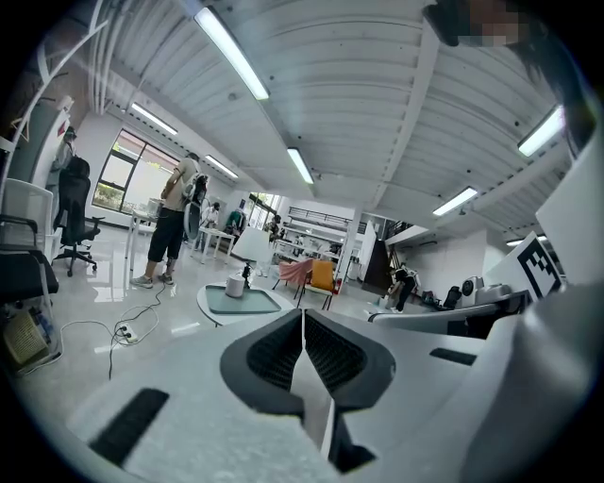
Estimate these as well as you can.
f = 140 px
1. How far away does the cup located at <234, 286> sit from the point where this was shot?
From where the picture was taken, the cup located at <234, 286> is about 0.61 m away.
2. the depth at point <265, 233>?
The estimated depth of point <265, 233> from the camera is 0.78 m.
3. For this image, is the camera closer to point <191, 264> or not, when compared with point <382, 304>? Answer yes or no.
Yes.
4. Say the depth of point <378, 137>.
From the viewpoint of this photo, point <378, 137> is 1.71 m away.
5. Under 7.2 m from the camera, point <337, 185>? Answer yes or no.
Yes.
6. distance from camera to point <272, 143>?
The distance between the camera and point <272, 143> comes out to 2.62 m.
